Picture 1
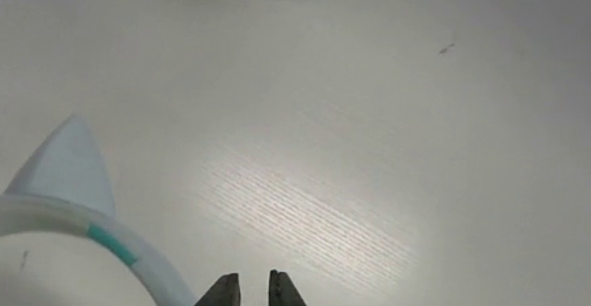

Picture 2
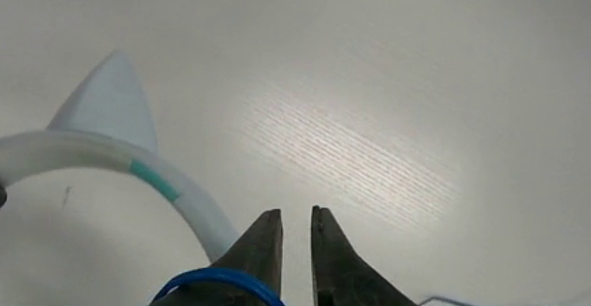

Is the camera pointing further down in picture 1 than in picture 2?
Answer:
no
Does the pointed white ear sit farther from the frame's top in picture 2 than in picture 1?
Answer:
no
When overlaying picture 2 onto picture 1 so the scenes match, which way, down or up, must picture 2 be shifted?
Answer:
down
